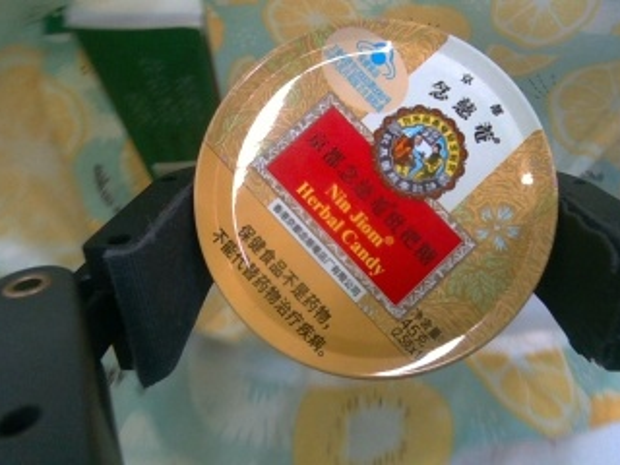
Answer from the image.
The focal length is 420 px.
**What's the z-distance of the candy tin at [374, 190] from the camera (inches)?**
roughly 2.8 in

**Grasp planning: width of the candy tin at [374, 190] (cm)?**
roughly 6.1 cm

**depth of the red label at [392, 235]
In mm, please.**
roughly 71 mm

